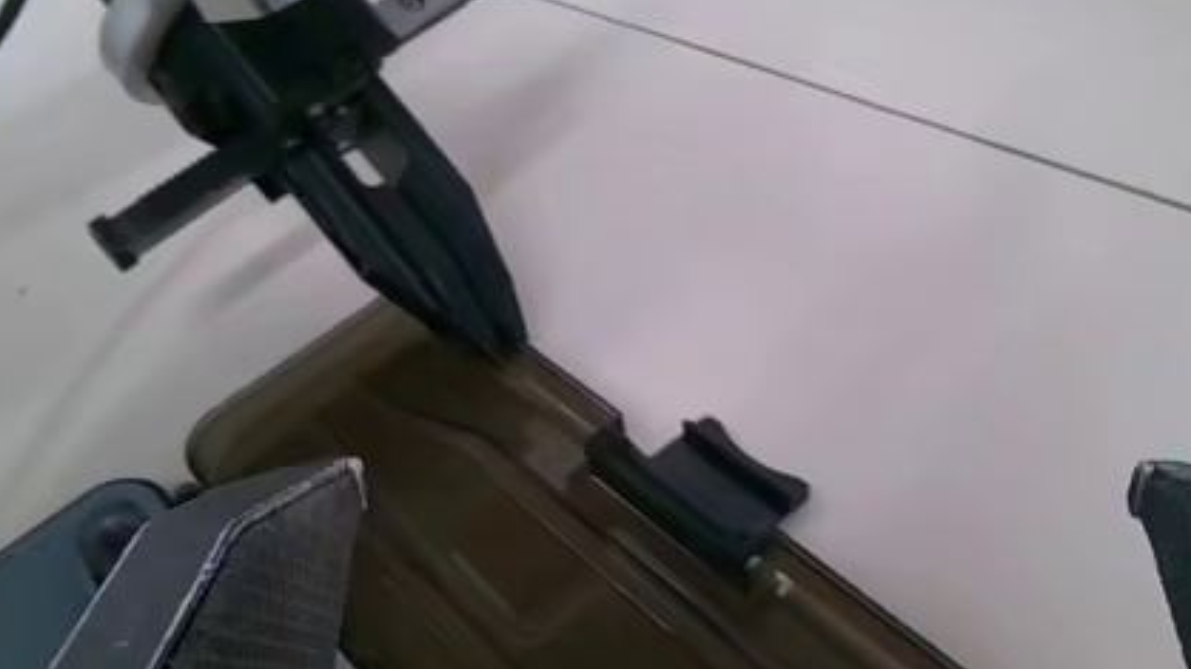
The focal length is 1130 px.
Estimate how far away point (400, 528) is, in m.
0.267
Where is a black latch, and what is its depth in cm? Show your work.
Pixel: (705, 491)
Edge pixels: (657, 522), (726, 434)
Size in pixels = √((726 − 657)² + (522 − 434)²) = 112 px
Physical size ≈ 2.6 cm
Depth = focal length × physical size / size in pixels = 1130 × 2.6 / 112 = 26.2 cm
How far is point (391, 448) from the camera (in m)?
0.280
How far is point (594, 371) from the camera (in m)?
0.295
